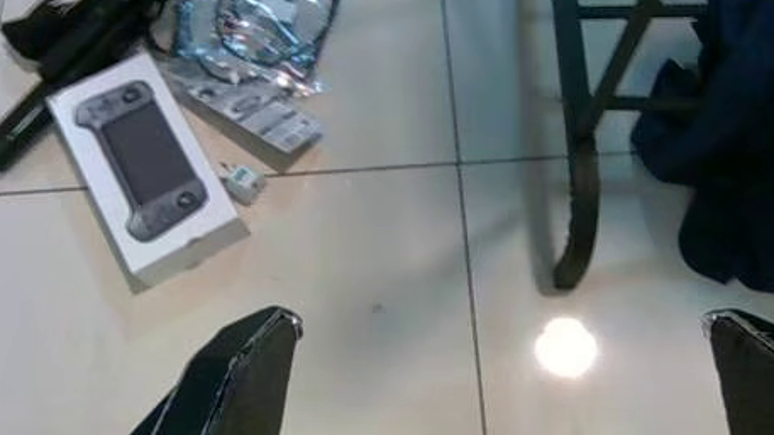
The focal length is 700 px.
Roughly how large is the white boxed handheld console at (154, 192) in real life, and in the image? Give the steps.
Real size: about 24.5 cm
Edge pixels: (91, 78), (194, 263)
Size in the image = sqrt((194 - 91)^2 + (263 - 78)^2) = 212 px
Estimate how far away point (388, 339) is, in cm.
74.8
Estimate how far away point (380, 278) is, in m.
0.770
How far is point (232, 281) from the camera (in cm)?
76.2
